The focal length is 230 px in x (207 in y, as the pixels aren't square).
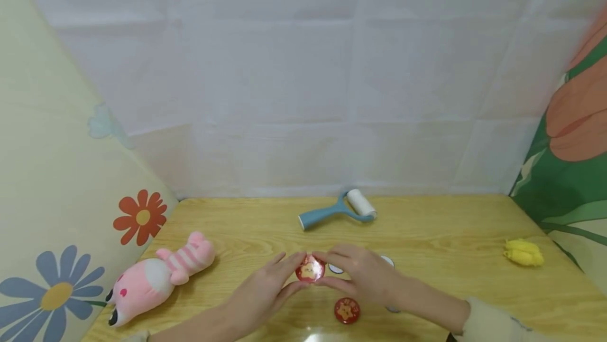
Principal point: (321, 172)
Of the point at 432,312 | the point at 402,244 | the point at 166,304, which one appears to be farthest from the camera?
the point at 402,244

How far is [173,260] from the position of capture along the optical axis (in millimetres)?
480

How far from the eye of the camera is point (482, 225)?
616mm

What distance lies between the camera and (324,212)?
60.9cm

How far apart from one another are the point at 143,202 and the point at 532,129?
999mm

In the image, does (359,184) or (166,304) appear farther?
(359,184)

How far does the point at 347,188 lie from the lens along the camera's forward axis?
2.287 ft

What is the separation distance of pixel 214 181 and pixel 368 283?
0.525 m

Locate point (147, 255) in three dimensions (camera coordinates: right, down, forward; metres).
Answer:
(-0.421, 0.223, 0.560)

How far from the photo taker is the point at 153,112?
0.517 m

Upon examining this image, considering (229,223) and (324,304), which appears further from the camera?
(229,223)

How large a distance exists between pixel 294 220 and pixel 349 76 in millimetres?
419

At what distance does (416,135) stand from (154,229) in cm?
72.8

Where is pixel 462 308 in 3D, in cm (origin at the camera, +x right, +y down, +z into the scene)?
(18.4, 19.6, 30.1)

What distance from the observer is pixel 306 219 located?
1.957 ft

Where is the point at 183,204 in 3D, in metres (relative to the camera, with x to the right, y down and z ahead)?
(-0.406, 0.108, 0.679)

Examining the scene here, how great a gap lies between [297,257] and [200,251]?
242 millimetres

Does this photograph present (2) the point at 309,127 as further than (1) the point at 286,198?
No

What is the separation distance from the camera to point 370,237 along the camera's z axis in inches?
23.43

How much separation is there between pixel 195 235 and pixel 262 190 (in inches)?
8.88

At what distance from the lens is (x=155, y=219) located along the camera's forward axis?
59.8cm

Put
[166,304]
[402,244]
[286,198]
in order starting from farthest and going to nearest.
[286,198] > [402,244] > [166,304]

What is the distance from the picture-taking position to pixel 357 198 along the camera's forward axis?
64.9 centimetres
